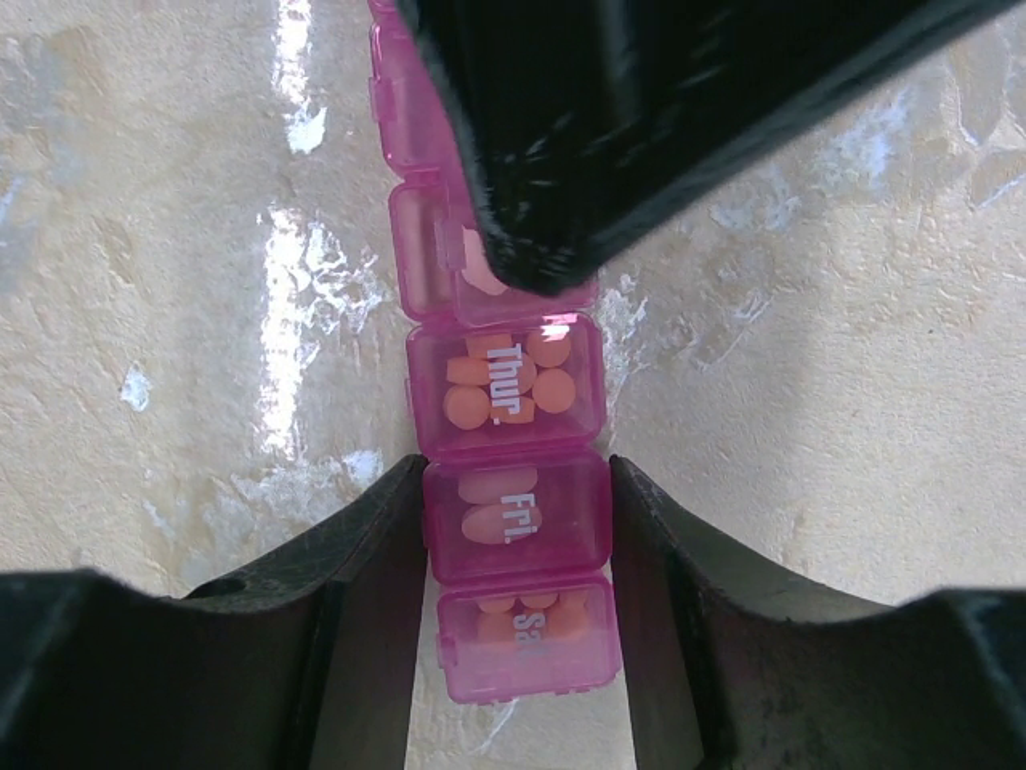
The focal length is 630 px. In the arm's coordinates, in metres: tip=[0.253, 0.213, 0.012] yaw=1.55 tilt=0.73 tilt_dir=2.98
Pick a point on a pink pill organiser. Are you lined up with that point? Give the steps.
Pink pill organiser: at (510, 393)
Where the gripper would land if it went straight down: (519, 470)
Offset right in the image ≈ -0.003 m
Offset up in the image ≈ 0.021 m
Image right, in the arm's axes = (cos(yaw), sin(yaw)) = (cos(1.55), sin(1.55)) = (0.021, 1.000)
Image up, in the arm's axes = (-sin(yaw), cos(yaw)) = (-1.000, 0.021)
Move = offset right × image right + offset up × image up = -0.003 × (0.021, 1.000) + 0.021 × (-1.000, 0.021) = (-0.021, -0.003) m
Target = tip + move = (0.253, 0.213) + (-0.021, -0.003) = (0.232, 0.210) m
Length of the move = √((-0.021)² + (-0.003)²) = 0.021 m
Lined up (within 0.02 m)? 0.021 ≥ 0.02, so no
